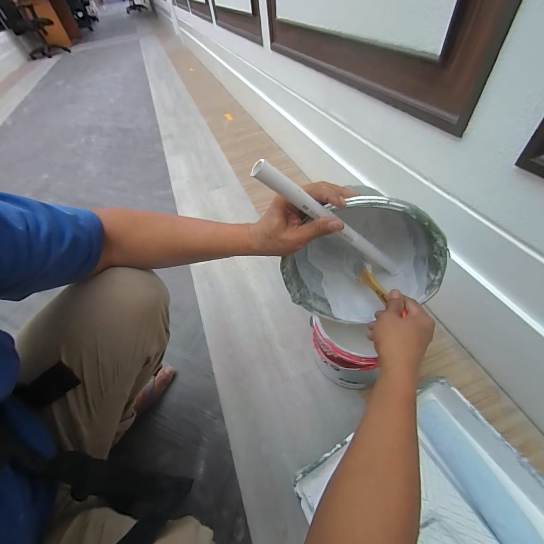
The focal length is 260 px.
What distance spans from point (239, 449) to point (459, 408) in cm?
44.9

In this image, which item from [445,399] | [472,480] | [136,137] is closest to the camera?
[472,480]

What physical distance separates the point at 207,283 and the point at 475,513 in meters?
0.781

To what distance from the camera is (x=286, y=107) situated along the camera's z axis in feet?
4.091

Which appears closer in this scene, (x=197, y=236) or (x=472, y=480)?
(x=197, y=236)

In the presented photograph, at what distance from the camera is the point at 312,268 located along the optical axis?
0.538 m

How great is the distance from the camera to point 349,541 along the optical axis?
18.9 centimetres

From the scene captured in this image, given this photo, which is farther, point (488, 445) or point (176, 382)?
point (176, 382)

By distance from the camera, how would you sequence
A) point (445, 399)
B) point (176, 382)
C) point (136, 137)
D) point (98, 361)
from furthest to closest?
1. point (136, 137)
2. point (176, 382)
3. point (445, 399)
4. point (98, 361)

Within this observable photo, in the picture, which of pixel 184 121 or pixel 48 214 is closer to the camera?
pixel 48 214

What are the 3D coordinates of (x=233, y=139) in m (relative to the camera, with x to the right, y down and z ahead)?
(-0.233, -0.810, 1.612)

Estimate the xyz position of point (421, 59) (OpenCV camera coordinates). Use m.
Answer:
(0.286, -0.406, 0.507)

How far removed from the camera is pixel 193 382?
25.33 inches

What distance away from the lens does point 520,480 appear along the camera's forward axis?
1.463 feet

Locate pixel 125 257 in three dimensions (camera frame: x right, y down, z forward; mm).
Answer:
(-206, -20, 367)

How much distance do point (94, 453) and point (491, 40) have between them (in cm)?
80.0

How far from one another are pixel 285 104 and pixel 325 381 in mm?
1224

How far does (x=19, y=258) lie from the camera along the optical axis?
25.5 cm

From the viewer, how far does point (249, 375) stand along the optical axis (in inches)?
25.06

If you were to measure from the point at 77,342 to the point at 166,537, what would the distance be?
231mm

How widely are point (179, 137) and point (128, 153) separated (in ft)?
1.072

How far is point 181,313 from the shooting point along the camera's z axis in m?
0.781

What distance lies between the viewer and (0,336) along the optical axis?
236 millimetres
